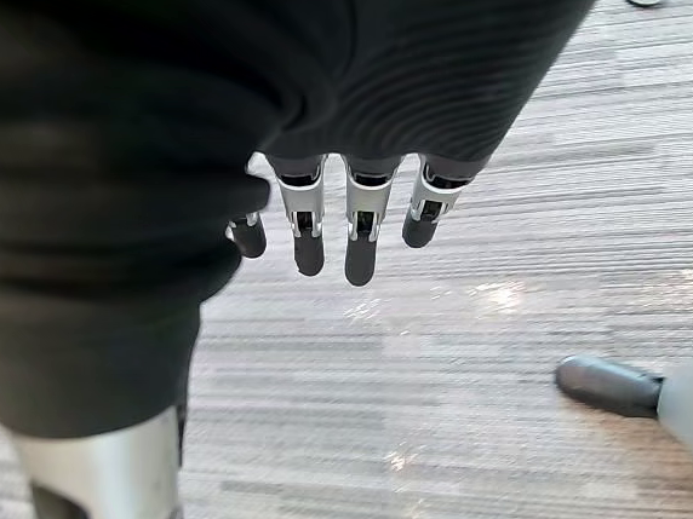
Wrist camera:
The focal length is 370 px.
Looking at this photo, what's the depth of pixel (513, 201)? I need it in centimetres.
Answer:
57.2
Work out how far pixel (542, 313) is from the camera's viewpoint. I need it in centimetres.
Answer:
51.6
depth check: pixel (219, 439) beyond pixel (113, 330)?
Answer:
yes
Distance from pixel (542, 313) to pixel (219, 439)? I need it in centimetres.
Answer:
51.3
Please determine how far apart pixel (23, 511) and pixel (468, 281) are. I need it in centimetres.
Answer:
86.0
